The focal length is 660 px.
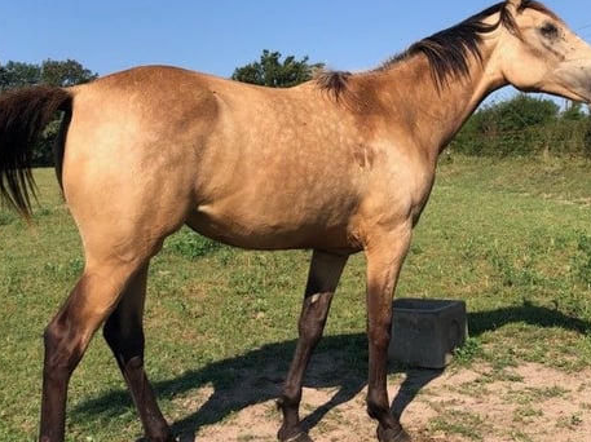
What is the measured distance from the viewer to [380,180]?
380 centimetres

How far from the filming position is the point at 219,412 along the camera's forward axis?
14.4 ft

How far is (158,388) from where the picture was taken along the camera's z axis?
16.0 feet

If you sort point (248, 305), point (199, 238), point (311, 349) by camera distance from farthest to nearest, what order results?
point (199, 238), point (248, 305), point (311, 349)

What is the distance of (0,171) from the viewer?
10.6ft

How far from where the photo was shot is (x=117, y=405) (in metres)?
4.51

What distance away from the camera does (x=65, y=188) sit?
311 centimetres

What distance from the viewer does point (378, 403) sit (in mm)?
3947

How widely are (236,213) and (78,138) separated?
867 millimetres

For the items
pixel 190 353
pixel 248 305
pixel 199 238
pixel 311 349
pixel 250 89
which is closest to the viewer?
pixel 250 89

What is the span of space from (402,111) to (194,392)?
246cm

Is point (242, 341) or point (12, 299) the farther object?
point (12, 299)

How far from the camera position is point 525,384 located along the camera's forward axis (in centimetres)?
478

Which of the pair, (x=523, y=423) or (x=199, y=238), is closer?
(x=523, y=423)

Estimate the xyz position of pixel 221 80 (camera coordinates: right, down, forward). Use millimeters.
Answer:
(-395, -749, 3507)

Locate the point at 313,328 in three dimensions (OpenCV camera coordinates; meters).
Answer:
(0.11, 0.68, 4.20)

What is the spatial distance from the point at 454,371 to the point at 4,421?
3210 mm

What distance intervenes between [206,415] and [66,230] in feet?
31.2

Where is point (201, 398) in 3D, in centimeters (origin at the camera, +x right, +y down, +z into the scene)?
(-67, 126, 466)

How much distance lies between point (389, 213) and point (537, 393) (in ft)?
5.82

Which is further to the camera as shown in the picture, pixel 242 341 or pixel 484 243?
pixel 484 243

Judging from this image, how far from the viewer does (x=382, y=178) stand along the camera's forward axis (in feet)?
12.5

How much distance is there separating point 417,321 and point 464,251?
15.1 feet
